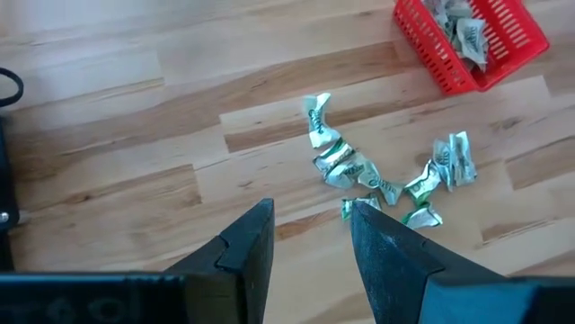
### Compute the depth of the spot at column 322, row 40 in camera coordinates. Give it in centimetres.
34.7

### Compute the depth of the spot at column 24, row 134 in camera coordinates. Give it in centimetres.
28.7

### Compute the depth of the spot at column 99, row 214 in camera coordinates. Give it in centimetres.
28.7

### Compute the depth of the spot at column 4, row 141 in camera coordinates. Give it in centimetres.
28.2

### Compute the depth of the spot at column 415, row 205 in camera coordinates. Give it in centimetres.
33.5

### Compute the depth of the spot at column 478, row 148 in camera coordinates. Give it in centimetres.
35.9

